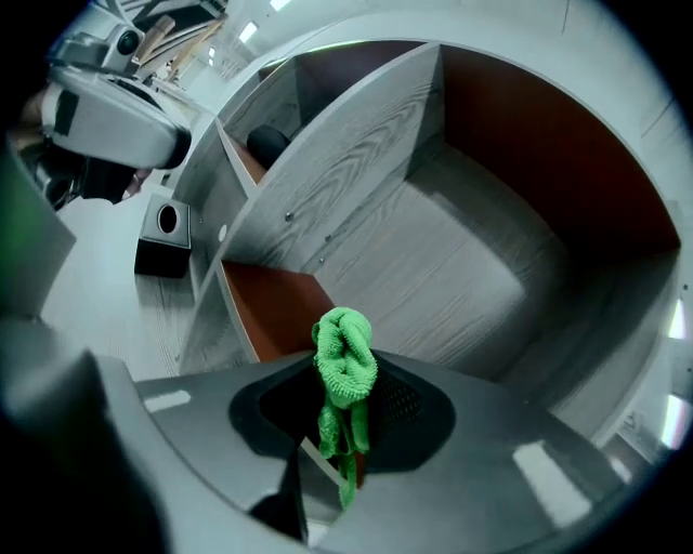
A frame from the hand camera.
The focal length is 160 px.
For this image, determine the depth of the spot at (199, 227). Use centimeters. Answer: 47.8 centimeters
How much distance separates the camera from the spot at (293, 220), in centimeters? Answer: 14.0 centimeters
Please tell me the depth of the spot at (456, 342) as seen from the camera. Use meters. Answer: 0.150 meters
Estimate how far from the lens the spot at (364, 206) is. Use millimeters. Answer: 188 millimeters
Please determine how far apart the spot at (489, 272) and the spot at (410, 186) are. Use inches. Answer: 5.5 inches
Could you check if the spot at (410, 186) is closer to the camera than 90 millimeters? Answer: no
